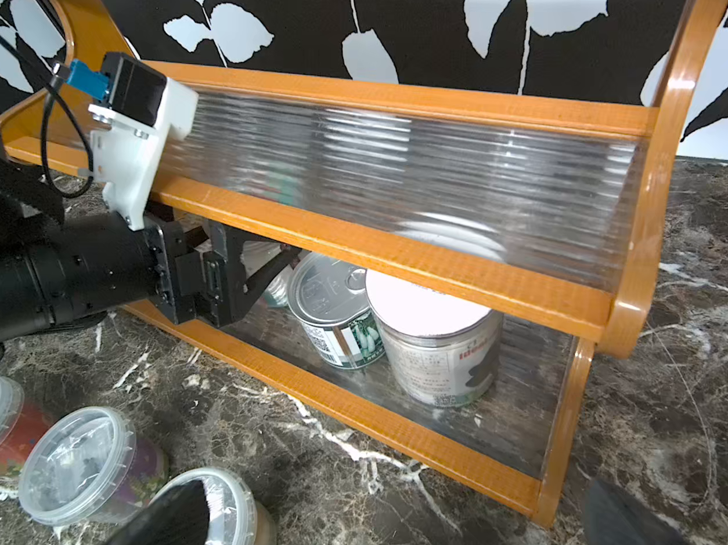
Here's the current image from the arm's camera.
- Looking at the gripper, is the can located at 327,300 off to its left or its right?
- Left.
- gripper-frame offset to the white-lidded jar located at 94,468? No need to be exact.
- Left 20cm, down 14cm, forward 12cm.
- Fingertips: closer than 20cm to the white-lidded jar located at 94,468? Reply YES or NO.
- NO.
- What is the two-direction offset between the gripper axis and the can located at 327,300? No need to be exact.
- Left 5cm, down 5cm.
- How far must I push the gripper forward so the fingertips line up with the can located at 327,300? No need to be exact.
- 18cm.
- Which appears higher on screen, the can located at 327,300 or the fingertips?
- The can located at 327,300.
